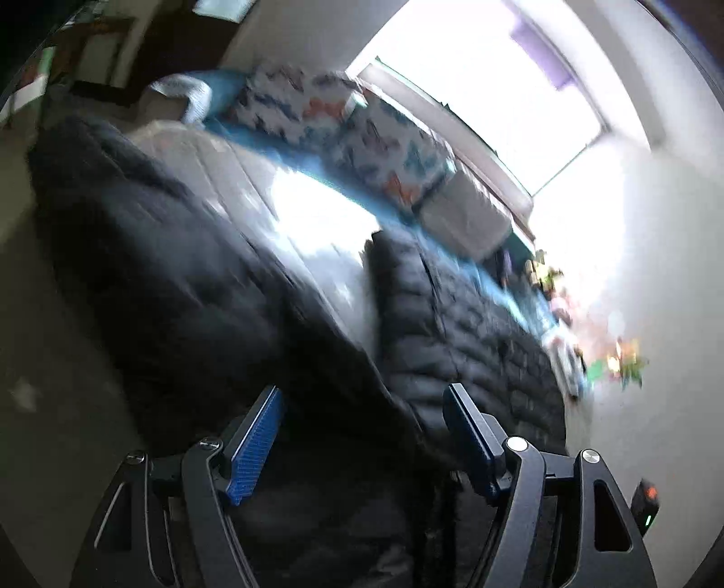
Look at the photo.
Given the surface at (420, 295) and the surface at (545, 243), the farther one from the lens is the surface at (545, 243).
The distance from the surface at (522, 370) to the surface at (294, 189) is 397 millimeters.
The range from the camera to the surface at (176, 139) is 232 millimeters.
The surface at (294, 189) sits 317 millimeters from the camera.
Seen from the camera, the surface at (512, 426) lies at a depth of 262 millimeters.
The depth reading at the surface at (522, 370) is 352 millimeters.
